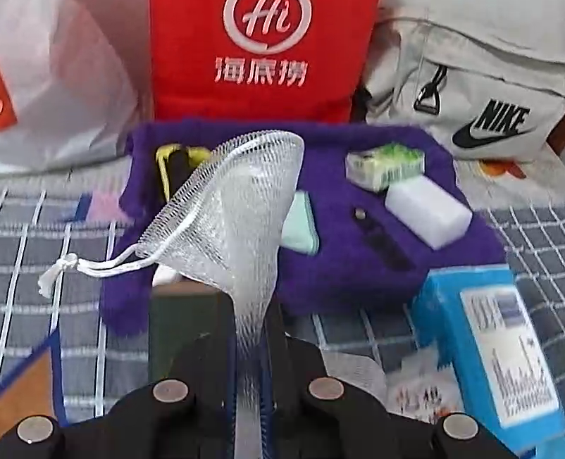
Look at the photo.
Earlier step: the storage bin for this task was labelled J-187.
> Depth estimate for the blue box near x=489, y=355, please.
Its depth is about 282 mm.
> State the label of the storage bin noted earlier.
J-187
> In three-dimensional space, how far apart are the red paper bag near x=264, y=3 and the blue box near x=489, y=355?
Estimated: 355 mm.
> Nearer to camera: the grey Nike pouch near x=475, y=101, or the white foam block near x=426, y=210?
It looks like the white foam block is nearer.
> Please report the distance between the lens and point x=141, y=319.
Maybe 300 mm.
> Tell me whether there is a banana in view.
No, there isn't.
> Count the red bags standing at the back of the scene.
There is one red bag.
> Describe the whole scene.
A black gripper holds up a white mesh pouch with a drawstring in front of a purple cloth with several small items on it. Behind the cloth are a white plastic bag, a red bag with white lettering and a pale Nike bag. A blue and white package lies on the right, on a dark checked fabric.
